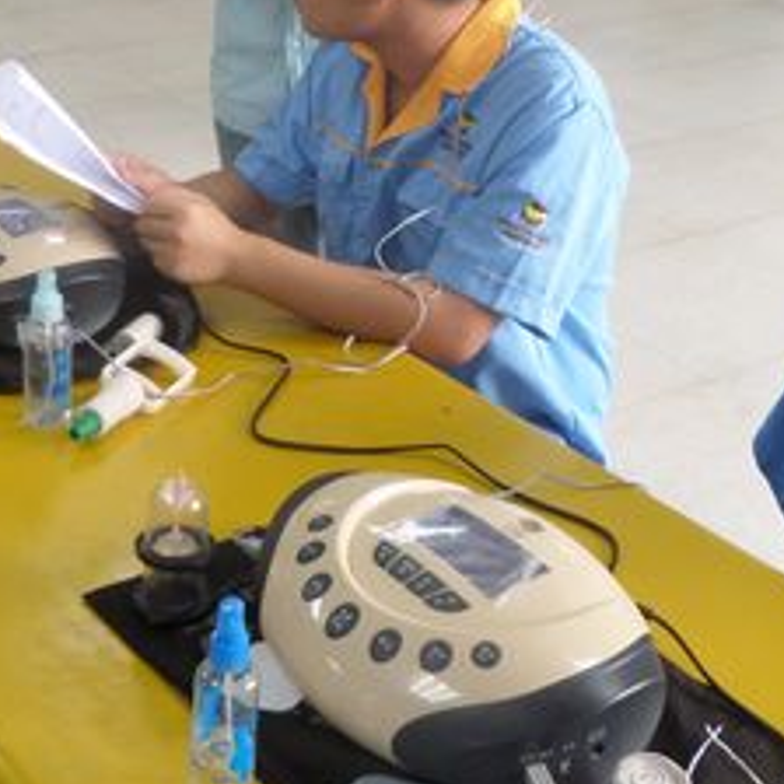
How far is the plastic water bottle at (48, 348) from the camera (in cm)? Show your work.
Endpoints: (40, 271), (53, 429)
Actual size ≈ 13.4 cm
Size in the image = √((53 − 40)² + (429 − 271)²) = 159 px
Focal length ≈ 1460 px
Distance = focal length × actual size / size in the image = 1460 × 13.4 / 159 = 123.0 cm
